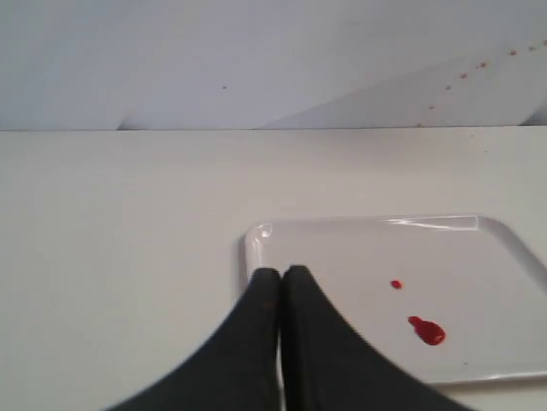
how far away is the spot at pixel (186, 295) from the camera in this shot
Give it in m. Use a full sentence.
The spot at pixel (186, 295) lies at roughly 0.398 meters from the camera.
At what distance from the camera does the red sauce @ (427, 332) appear? Give it in m. Use a full sentence.
The red sauce @ (427, 332) appears at a camera distance of 0.361 meters.
Checking: how far is the tray @ (516, 262) from my camera right now? Give it in m. Use a full sentence.
From where the picture was taken, the tray @ (516, 262) is about 0.428 meters away.
